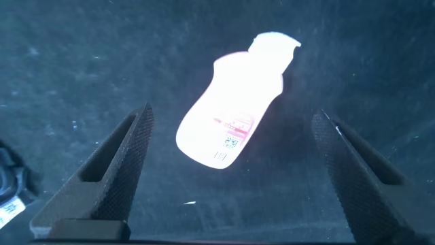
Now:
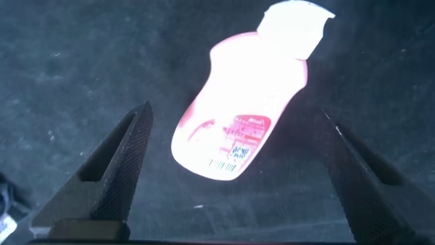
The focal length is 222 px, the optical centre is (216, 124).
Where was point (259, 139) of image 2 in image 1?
[246, 133]
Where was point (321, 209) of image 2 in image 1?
[300, 210]
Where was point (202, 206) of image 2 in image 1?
[194, 202]
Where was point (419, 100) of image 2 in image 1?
[371, 114]
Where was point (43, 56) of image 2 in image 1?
[85, 58]
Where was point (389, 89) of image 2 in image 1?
[348, 104]
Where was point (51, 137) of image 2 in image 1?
[74, 126]
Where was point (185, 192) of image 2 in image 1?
[182, 186]
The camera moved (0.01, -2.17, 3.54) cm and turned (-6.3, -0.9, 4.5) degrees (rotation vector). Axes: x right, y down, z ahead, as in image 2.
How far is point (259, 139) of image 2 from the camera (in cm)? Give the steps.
Same point in image 1: (246, 133)
Lens distortion: small
With the camera's turn undone = (246, 133) rotated by (6.3, 0.9, -4.5) degrees = (249, 106)
Shift in y = 106 − 139 = -33 px
Pixels from centre = 106 − 124 = -18 px
Depth = (focal length × move down − pixels from centre × move ahead) / shift = (222 × (-2.17) − (-18) × 3.54) / (-33) = (-481.74 − (-63.72)) / (-33) = -418.02 / (-33) = 12.7 cm
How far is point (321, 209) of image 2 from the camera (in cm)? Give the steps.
Same point in image 1: (300, 210)
Lens distortion: small
With the camera's turn undone = (300, 210) rotated by (6.3, 0.9, -4.5) degrees = (306, 177)
Shift in y = 177 − 209 = -32 px
Pixels from centre = 177 − 124 = 53 px
Depth = (focal length × move down − pixels from centre × move ahead) / shift = (222 × (-2.17) − 53 × 3.54) / (-32) = (-481.74 − 187.62) / (-32) = -669.36 / (-32) = 20.9 cm
